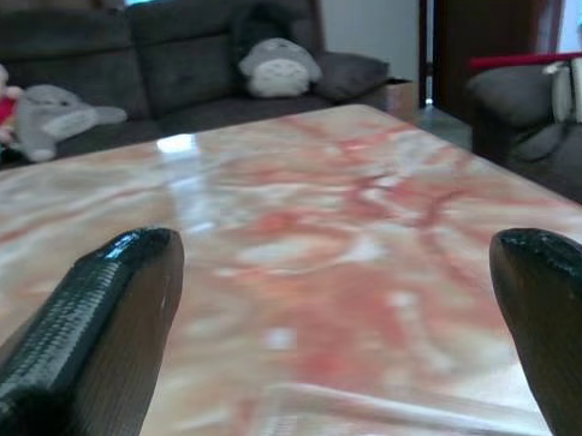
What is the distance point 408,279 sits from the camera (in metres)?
0.339

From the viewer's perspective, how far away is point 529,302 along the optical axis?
0.084 meters

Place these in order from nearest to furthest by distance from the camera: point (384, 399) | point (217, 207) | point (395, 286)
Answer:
point (384, 399) → point (395, 286) → point (217, 207)

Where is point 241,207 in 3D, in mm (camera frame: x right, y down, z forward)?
(-48, -11, 472)

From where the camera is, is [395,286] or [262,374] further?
[395,286]

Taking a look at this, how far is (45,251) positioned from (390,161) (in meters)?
0.358

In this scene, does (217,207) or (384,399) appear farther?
(217,207)

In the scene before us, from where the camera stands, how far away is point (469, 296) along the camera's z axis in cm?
31.6

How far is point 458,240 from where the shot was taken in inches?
14.87

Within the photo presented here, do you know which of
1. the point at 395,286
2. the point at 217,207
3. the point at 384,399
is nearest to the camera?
the point at 384,399

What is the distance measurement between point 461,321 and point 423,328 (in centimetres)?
2.4

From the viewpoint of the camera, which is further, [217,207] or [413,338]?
[217,207]

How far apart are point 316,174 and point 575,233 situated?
253mm

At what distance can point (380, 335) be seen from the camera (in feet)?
0.956

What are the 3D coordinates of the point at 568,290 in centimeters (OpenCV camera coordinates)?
(4.2, 1.1, 7.3)

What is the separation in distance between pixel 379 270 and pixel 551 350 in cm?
27.5

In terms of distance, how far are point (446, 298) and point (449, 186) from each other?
0.181 m

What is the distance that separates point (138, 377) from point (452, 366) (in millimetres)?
224

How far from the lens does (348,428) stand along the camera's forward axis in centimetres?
23.7

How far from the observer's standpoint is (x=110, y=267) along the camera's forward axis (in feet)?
0.246

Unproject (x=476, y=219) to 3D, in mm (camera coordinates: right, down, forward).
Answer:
(156, 1, 404)

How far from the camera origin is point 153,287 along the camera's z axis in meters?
0.082

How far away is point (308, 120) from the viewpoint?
74.3 cm
